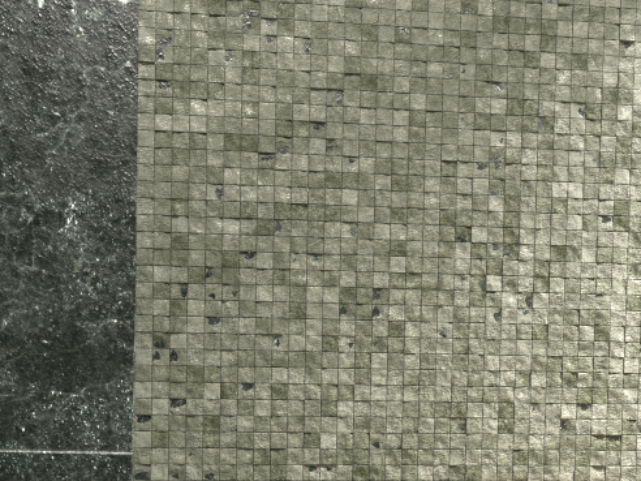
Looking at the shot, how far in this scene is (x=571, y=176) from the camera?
1.44 m

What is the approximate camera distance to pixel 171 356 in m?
1.46

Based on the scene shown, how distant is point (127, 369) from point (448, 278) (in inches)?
16.2

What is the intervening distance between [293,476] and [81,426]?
262mm

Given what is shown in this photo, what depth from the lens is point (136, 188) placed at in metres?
1.47

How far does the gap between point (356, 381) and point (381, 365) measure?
0.04 metres

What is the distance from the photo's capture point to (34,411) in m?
1.47

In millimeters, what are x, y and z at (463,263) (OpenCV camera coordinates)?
(180, 29, 1447)

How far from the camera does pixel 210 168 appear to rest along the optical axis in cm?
146

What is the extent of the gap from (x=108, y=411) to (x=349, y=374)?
11.6 inches

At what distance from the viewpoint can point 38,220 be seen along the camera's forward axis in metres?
1.47

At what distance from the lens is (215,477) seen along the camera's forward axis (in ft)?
4.78

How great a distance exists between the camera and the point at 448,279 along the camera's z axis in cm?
145

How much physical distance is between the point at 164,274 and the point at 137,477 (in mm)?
254

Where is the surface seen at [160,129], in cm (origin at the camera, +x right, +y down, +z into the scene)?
(-19, -13, 146)

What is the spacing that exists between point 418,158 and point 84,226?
0.41 meters

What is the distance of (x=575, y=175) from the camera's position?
4.73 ft

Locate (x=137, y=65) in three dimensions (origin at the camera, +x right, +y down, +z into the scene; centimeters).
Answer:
(-21, -21, 147)
